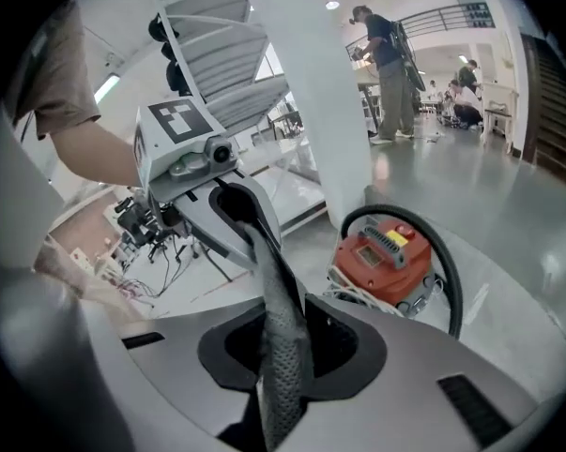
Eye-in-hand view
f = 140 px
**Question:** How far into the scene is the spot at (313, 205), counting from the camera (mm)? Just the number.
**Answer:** 1038

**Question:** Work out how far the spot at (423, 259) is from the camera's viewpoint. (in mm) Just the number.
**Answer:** 242

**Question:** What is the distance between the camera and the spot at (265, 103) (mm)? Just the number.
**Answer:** 1031

